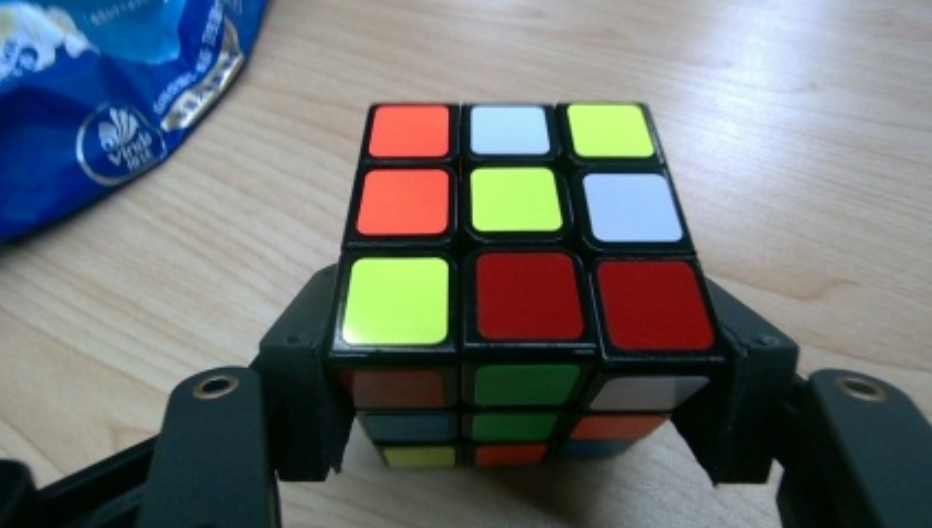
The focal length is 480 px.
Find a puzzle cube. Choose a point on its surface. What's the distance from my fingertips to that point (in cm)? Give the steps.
Where the fingertips would meet: pixel (502, 291), depth ≈ 11.2 cm
Puzzle cube: pixel (517, 221), depth ≈ 7.3 cm
Forward = object depth - fingertip depth = 7.3 - 11.2 = -3.9 cm
Right of the fingertips ≈ -0.1 cm
Down from the fingertips ≈ -1.3 cm
Distance = √(forward² + right² + down²) = √((-3.9)² + (-0.1)² + (-1.3)²) = 4.1 cm
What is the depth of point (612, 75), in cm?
19.5
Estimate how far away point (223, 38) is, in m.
0.18
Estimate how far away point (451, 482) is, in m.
0.11
